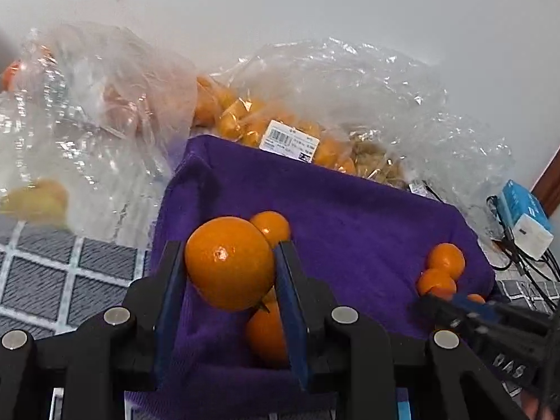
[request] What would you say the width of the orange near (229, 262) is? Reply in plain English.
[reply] About 1.1 inches, judging by the image.
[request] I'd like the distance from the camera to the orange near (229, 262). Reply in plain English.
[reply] I'd say 4.1 inches.
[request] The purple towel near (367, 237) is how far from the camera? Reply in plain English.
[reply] 12.3 inches from the camera.
